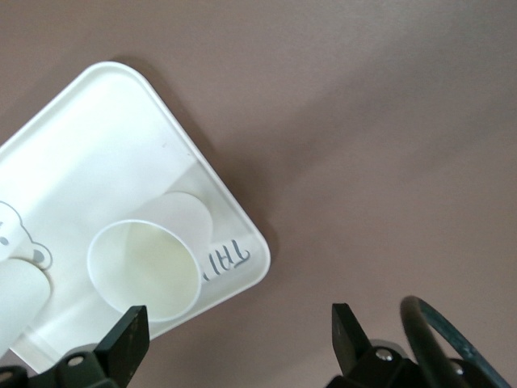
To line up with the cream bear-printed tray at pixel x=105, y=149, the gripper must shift left.
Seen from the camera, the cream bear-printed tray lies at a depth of 10.3 in.
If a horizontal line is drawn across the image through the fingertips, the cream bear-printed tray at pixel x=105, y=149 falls above it.
